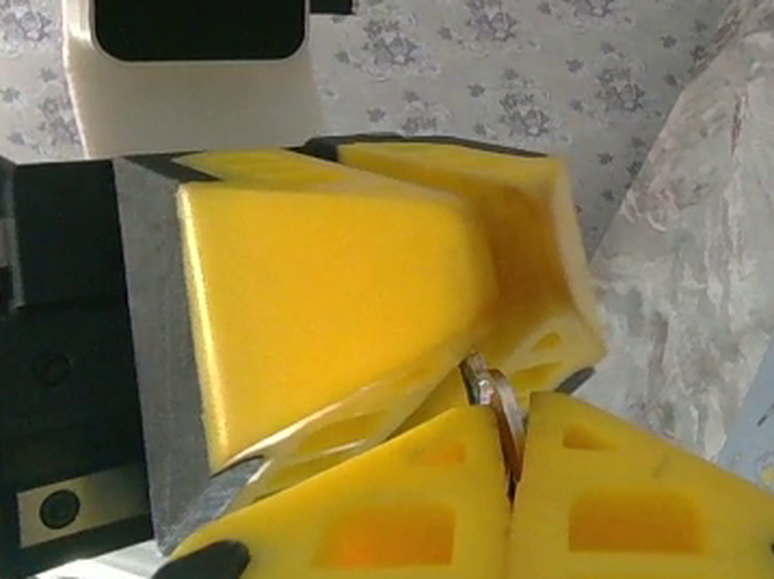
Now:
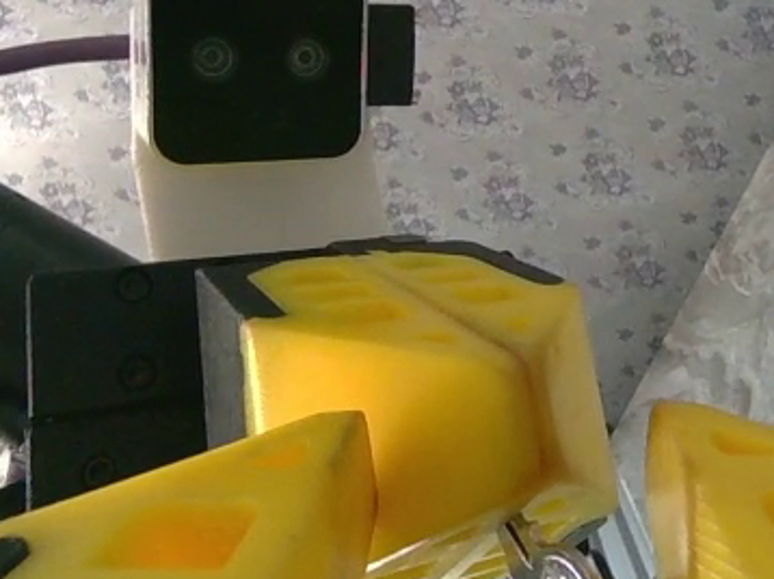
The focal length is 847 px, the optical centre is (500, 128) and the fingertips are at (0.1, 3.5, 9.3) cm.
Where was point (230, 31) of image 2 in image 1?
out of view
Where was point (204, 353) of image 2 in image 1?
[126, 238]
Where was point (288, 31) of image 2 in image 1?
out of view
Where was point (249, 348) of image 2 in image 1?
[186, 211]
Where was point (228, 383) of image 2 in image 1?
[159, 258]
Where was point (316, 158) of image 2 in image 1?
[261, 60]
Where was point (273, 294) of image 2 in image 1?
[211, 169]
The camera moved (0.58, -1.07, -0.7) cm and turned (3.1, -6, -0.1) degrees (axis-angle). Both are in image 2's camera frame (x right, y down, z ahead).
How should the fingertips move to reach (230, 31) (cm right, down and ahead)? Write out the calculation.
In image 1: out of view, so can't triangulate
Estimated depth ≈ 15.8 cm
Right of the camera = (x − centre x) × depth ÷ focal length = (230 − 500) × 15.8 ÷ 847 = -5.0 cm
Down from the camera = (y − centre y) × depth ÷ focal length = (31 − 128) × 15.8 ÷ 847 = -1.8 cm
From the fingertips = (right, down, depth) − fingertips = (-5.0, -1.8, 15.8) − (0.1, 3.5, 9.3) = (-5.1, -5.3, 6.5) cm
Between the fingers? no
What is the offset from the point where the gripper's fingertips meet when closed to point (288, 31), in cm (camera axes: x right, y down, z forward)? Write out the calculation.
In image 1: out of view, so can't triangulate
Estimated depth ≈ 16.3 cm
Right of the camera = (x − centre x) × depth ÷ focal length = (288 − 500) × 16.3 ÷ 847 = -4.1 cm
Down from the camera = (y − centre y) × depth ÷ focal length = (31 − 128) × 16.3 ÷ 847 = -1.9 cm
From the fingertips = (right, down, depth) − fingertips = (-4.1, -1.9, 16.3) − (0.1, 3.5, 9.3) = (-4.2, -5.4, 7.0) cm
Between the fingers? no
